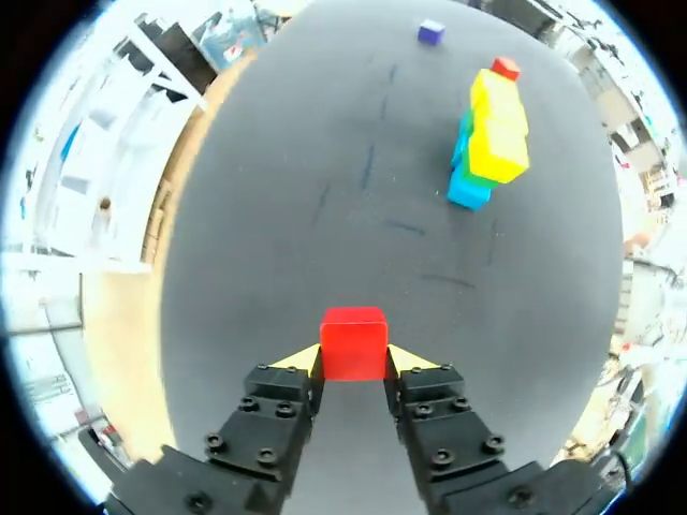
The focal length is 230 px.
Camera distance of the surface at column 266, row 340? Roughly 19.6 centimeters.
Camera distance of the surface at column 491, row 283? Roughly 18.6 centimeters.
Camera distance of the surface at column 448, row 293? Roughly 18.8 centimeters.
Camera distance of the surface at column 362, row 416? Roughly 18.7 centimeters.
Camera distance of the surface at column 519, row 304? Roughly 18.2 centimeters.
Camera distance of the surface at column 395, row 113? Roughly 19.7 centimeters.
